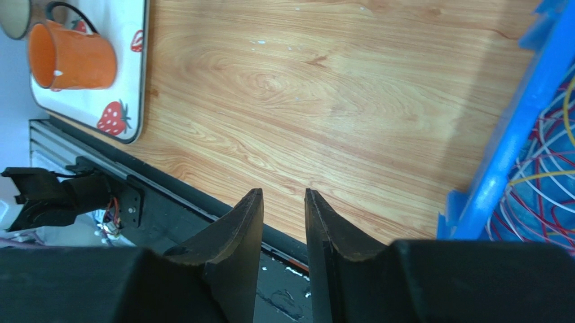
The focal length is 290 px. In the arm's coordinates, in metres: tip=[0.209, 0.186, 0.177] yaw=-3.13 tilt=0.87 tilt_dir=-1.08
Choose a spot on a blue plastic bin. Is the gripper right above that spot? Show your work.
Blue plastic bin: at (479, 205)
Where the gripper would land: (363, 157)
Offset right in the picture ≈ 0.090 m
Offset up in the picture ≈ -0.009 m
Picture right, in the arm's axes = (cos(yaw), sin(yaw)) = (cos(-3.13), sin(-3.13)) = (-1.000, -0.012)
Picture up, in the arm's axes = (-sin(yaw), cos(yaw)) = (0.012, -1.000)
Move = offset right × picture right + offset up × picture up = 0.090 × (-1.000, -0.012) + (-0.009) × (0.012, -1.000) = (-0.090, 0.008) m
Goal = tip + move = (0.209, 0.186) + (-0.090, 0.008) = (0.119, 0.194) m
Distance to move = √((-0.090)² + 0.008²) = 0.090 m
Lined up (within 0.02 m)? 0.090 ≥ 0.02, so no
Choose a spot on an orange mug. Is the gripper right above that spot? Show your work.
Orange mug: at (70, 55)
Where the gripper would land: (363, 157)
Offset right in the picture ≈ -0.390 m
Offset up in the picture ≈ 0.132 m
Picture right, in the arm's axes = (cos(yaw), sin(yaw)) = (cos(-3.13), sin(-3.13)) = (-1.000, -0.012)
Picture up, in the arm's axes = (-sin(yaw), cos(yaw)) = (0.012, -1.000)
Move = offset right × picture right + offset up × picture up = -0.390 × (-1.000, -0.012) + 0.132 × (0.012, -1.000) = (0.392, -0.127) m
Goal = tip + move = (0.209, 0.186) + (0.392, -0.127) = (0.601, 0.059) m
Distance to move = √(0.392² + (-0.127)²) = 0.412 m
Lined up (within 0.02 m)? 0.412 ≥ 0.02, so no
